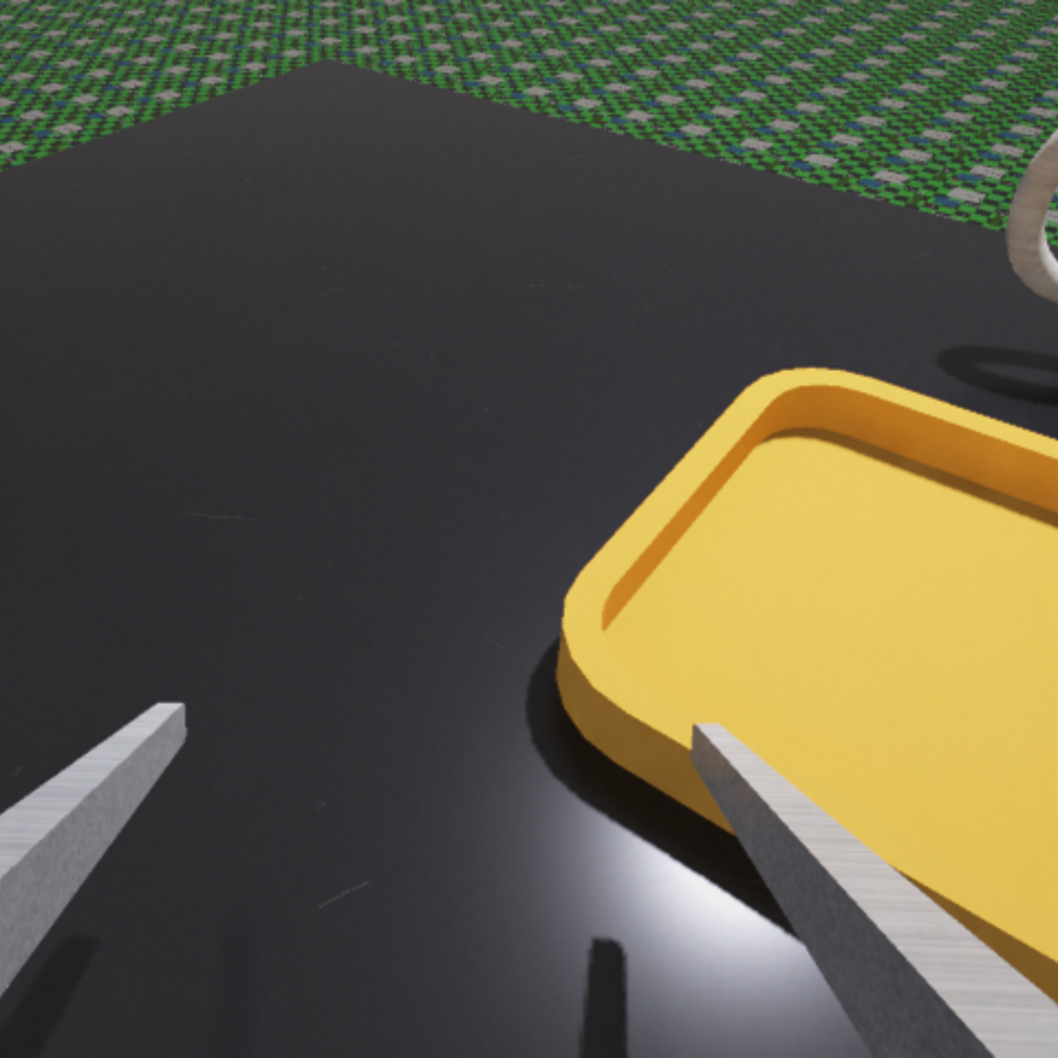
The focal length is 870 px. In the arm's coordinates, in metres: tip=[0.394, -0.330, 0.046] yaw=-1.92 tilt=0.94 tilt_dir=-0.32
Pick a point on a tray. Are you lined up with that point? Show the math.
Tray: pixel (900, 657)
Spot straight below the gripper: (440, 833)
Gap right in the image ≈ 0.102 m
Gap up in the image ≈ 0.042 m
Image right, in the arm's axes = (cos(yaw), sin(yaw)) = (cos(-1.92), sin(-1.92)) = (-0.342, -0.940)
Image up, in the arm's axes = (-sin(yaw), cos(yaw)) = (0.940, -0.342)
Move = gap right × image right + gap up × image up = 0.102 × (-0.342, -0.940) + 0.042 × (0.940, -0.342) = (0.005, -0.110) m
Goal = tip + move = (0.394, -0.330) + (0.005, -0.110) = (0.399, -0.440) m
Length of the move = √(0.005² + (-0.110)²) = 0.110 m
Lined up (within 0.02 m)? 0.110 ≥ 0.02, so no
